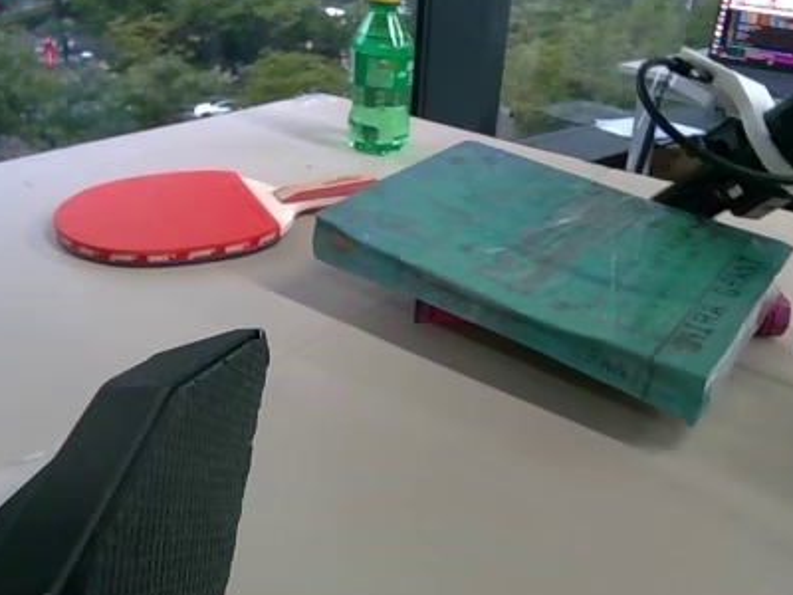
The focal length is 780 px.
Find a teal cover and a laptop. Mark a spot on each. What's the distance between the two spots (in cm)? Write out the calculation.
Teal cover: pixel (643, 292), depth ≈ 38.7 cm
Laptop: pixel (788, 14), depth ≈ 135.7 cm
Difference across the image ≈ 69.1 cm
Depth difference = 135.7 - 38.7 = 97.0 cm
Distance = sqrt(difference across the image^2 + depth difference^2) = sqrt(69.1^2 + 97.0^2) = 119.1 cm
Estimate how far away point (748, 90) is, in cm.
44.3
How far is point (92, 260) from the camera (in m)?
0.47
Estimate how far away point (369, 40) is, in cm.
67.6
